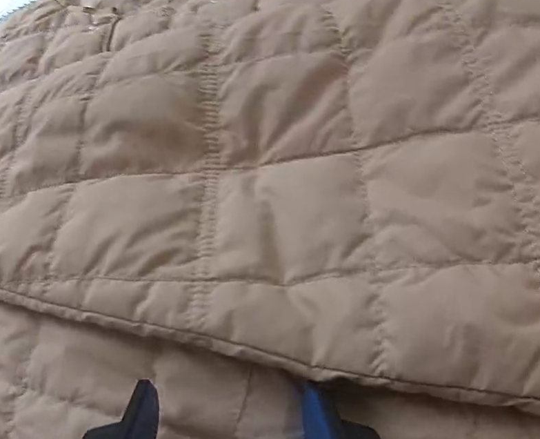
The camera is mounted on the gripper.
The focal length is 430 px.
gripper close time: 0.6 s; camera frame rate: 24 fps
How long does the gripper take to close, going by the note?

The gripper takes 0.6 s to close.

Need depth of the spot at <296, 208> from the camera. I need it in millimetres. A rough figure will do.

Around 141 mm

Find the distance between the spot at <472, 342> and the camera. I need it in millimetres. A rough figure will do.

Around 100 mm

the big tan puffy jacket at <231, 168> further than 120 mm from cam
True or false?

True

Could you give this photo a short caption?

Gripper over tan quilted fabric

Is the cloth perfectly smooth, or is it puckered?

Puckered

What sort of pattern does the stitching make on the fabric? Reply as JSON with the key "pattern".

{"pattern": "quilted grid"}

